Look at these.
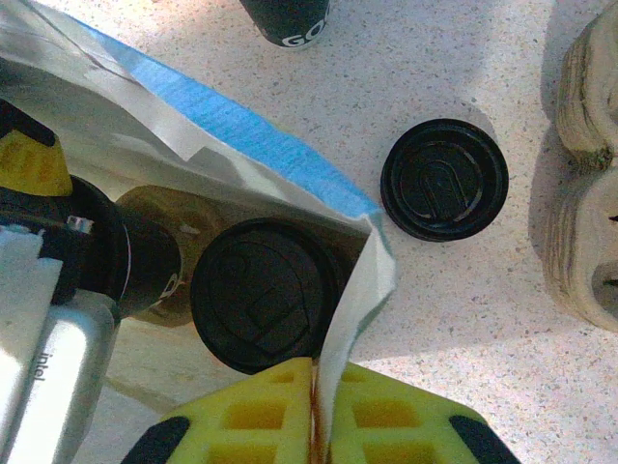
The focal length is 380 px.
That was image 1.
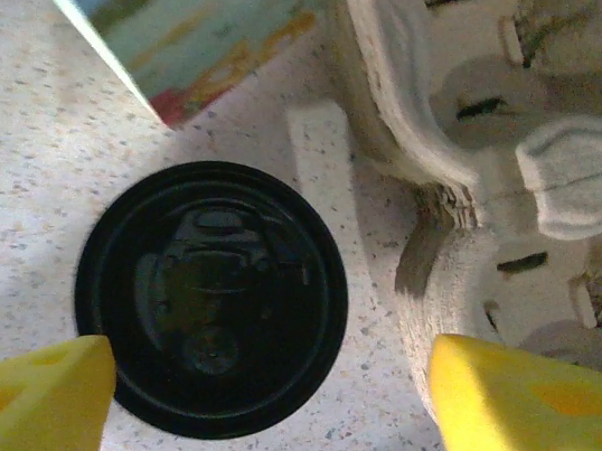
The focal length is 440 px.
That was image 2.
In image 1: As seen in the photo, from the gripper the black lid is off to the right.
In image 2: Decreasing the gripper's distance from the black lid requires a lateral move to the left.
